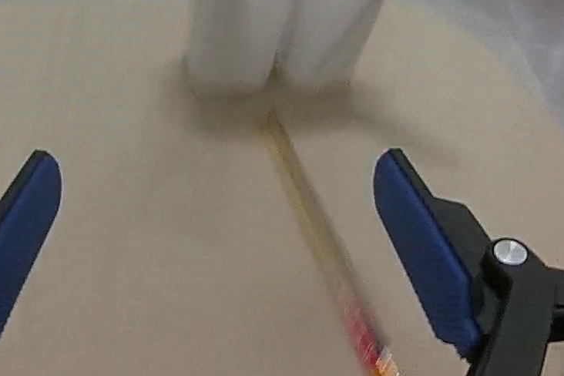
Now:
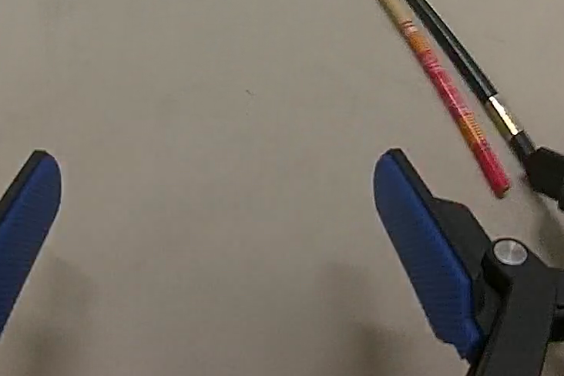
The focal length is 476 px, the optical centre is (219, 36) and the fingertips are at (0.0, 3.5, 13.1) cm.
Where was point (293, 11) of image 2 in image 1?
[236, 279]
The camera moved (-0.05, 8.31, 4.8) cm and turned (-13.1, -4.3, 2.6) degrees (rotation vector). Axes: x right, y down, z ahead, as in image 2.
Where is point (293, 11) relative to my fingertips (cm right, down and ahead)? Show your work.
Match in image 1: (236, 279)
Lens distortion: too large to triangulate
Depth ≈ 20.3 cm
Right of the camera = (x - centre x) · depth / focal length = (293 - 219) · 20.3 / 476 = 3.2 cm
Down from the camera = (y - centre y) · depth / focal length = (11 - 36) · 20.3 / 476 = -1.1 cm
From the fingertips = (right, down, depth) - fingertips = (3.2, -1.1, 20.3) - (0.0, 3.5, 13.1) = (3.2, -4.6, 7.2) cm
Would closing now pinch that exact spot? no
